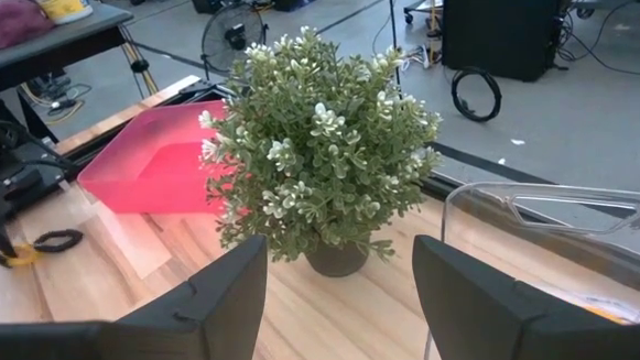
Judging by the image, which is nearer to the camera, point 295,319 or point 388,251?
point 388,251

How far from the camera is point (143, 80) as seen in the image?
1.211m

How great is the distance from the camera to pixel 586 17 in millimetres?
2390

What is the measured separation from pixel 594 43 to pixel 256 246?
2.895m

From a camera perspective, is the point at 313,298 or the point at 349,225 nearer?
the point at 349,225

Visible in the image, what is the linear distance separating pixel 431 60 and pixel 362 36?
839mm

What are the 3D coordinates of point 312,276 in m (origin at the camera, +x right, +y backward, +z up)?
(-0.008, -0.359, -0.098)

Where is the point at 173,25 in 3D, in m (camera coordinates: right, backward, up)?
(-1.857, -4.499, 1.949)

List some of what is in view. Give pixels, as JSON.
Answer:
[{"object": "clear bin", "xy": [577, 248]}]

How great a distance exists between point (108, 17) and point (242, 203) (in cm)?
85.6

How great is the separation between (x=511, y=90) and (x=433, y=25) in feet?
2.860

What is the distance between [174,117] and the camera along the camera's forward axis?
59.2 cm

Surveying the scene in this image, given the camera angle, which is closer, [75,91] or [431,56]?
[431,56]

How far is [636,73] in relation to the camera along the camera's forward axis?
1.957 m

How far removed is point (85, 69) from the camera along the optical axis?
396.6 cm

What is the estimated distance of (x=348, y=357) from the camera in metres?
0.291

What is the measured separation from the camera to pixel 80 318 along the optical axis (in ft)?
1.213

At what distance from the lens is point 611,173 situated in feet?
4.872
